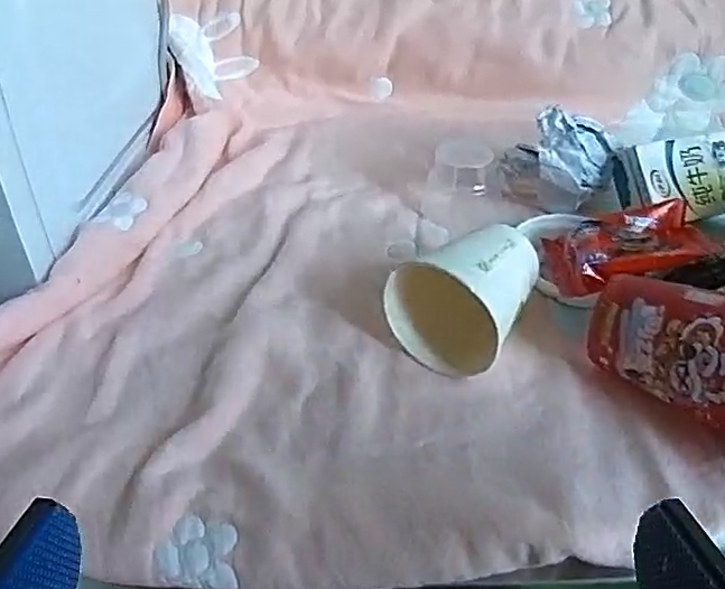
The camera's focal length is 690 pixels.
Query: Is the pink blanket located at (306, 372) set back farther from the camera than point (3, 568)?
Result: yes
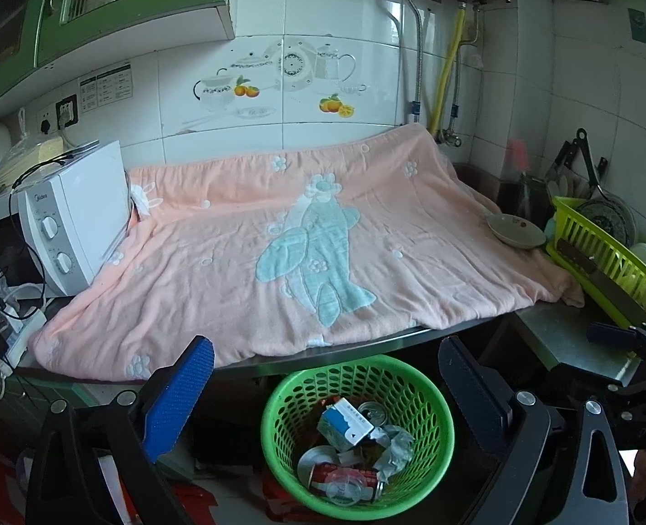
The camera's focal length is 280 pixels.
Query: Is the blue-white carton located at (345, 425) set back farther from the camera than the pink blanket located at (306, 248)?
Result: no
